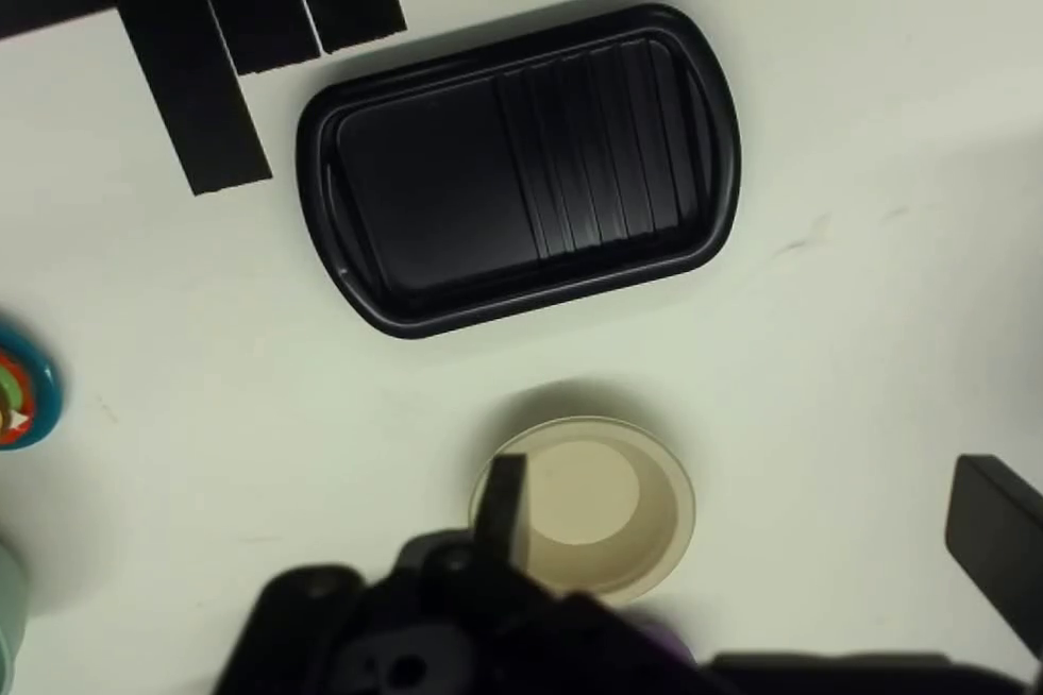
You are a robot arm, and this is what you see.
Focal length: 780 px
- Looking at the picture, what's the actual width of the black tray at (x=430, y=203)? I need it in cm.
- I'd put it at 15.6 centimetres.
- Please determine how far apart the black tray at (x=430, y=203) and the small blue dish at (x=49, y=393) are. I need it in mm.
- Close to 281 millimetres.
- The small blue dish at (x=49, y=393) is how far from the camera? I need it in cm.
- Looks like 50.9 centimetres.
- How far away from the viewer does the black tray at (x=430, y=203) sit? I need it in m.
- Roughly 0.484 metres.
